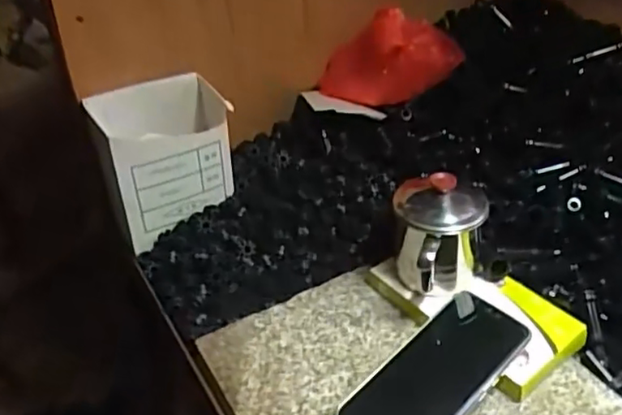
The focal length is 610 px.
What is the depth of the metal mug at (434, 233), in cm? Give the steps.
Opposite edges: (439, 172), (439, 295)
Physical size ≈ 10.8 cm
Apparent size = 295 - 172 = 123 px
Depth = focal length · physical size / apparent size = 610 · 10.8 / 123 = 53.6 cm
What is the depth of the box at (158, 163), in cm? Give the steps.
Opposite edges: (100, 93), (148, 250)
Physical size ≈ 16.7 cm
Apparent size = √((148 - 100)² + (250 - 93)²) = 164 px
Depth = focal length · physical size / apparent size = 610 · 16.7 / 164 = 62.1 cm
